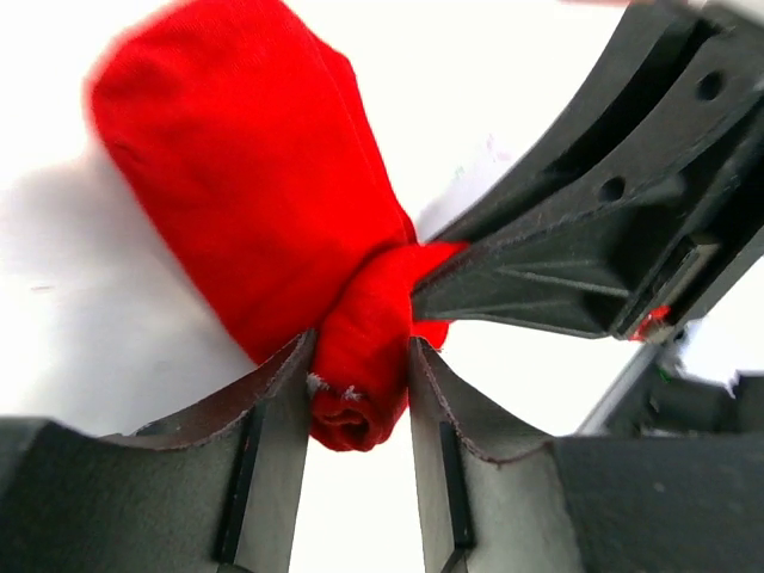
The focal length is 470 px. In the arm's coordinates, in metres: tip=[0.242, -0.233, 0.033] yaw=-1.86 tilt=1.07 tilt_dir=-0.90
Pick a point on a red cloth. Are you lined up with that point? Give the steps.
Red cloth: at (229, 118)
Going straight down, the gripper lands at: (361, 345)
Gap right in the image ≈ -0.038 m
Gap up in the image ≈ 0.065 m
Image right, in the arm's axes = (cos(yaw), sin(yaw)) = (cos(-1.86), sin(-1.86)) = (-0.285, -0.958)
Image up, in the arm's axes = (-sin(yaw), cos(yaw)) = (0.958, -0.285)
Move = gap right × image right + gap up × image up = -0.038 × (-0.285, -0.958) + 0.065 × (0.958, -0.285) = (0.073, 0.018) m
Target = tip + move = (0.242, -0.233) + (0.073, 0.018) = (0.315, -0.215) m
Length of the move = √(0.073² + 0.018²) = 0.075 m
Lined up (within 0.02 m)? 0.075 ≥ 0.02, so no
